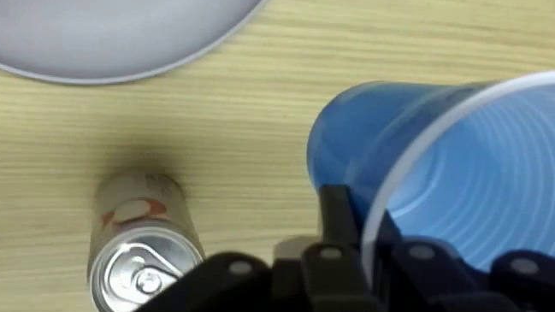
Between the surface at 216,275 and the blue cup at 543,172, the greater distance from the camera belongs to the blue cup at 543,172.
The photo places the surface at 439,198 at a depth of 24.2 centimetres.
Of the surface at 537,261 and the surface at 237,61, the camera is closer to the surface at 537,261.
